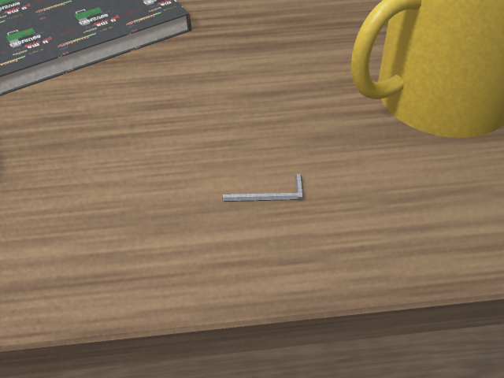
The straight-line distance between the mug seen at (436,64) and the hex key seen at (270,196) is 4.7 inches.
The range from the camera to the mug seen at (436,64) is 13.3 inches.
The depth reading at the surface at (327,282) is 11.9 inches.
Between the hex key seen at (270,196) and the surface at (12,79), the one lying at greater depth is the surface at (12,79).
